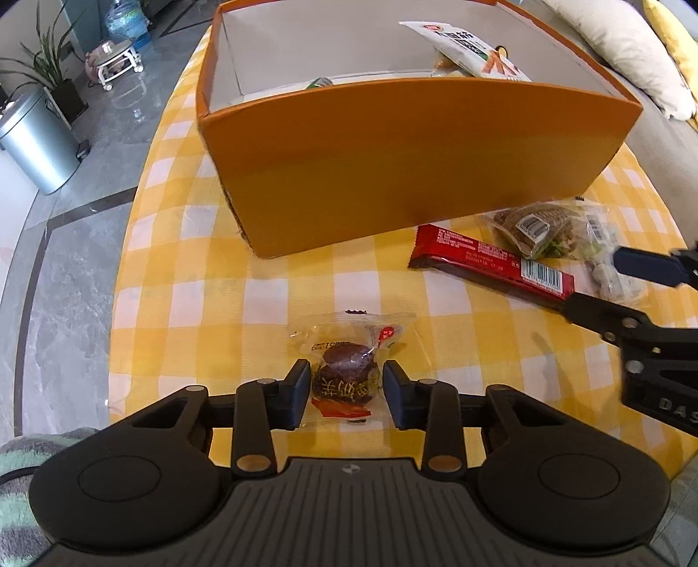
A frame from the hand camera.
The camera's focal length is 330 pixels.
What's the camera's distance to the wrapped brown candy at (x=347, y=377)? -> 137 mm
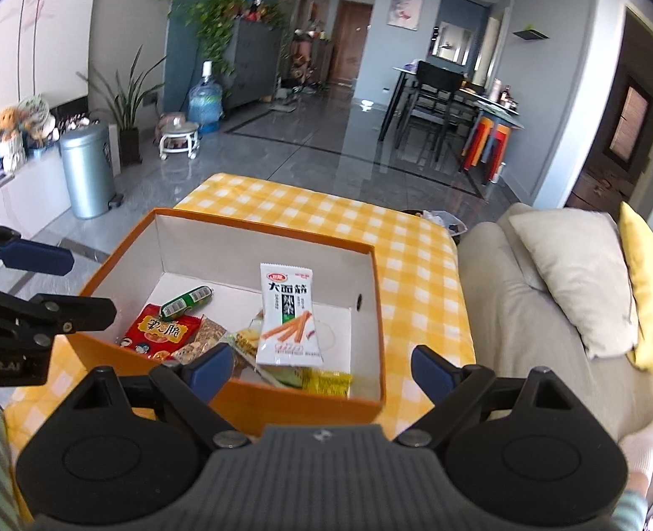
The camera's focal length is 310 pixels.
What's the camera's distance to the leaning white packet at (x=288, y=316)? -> 315 mm
